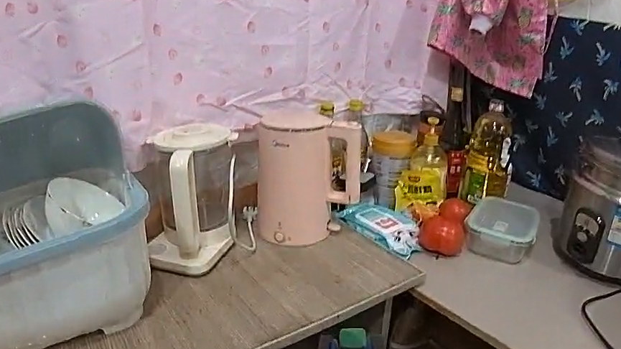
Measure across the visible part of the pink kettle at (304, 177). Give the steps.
Real span ≈ 19.1 cm
Edges: (258, 177), (360, 177)
Span in the image = 360 - 258 = 102 px
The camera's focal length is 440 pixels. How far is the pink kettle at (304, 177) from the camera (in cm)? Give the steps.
Distance = focal length · real span / span in the image = 440 · 19.1 / 102 = 82.4 cm
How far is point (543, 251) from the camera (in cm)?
92.5
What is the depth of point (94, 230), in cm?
47.2
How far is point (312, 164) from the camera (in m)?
0.787
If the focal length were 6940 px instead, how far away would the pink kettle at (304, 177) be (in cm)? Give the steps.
Distance = focal length · real span / span in the image = 6940 · 19.1 / 102 = 1299.5 cm
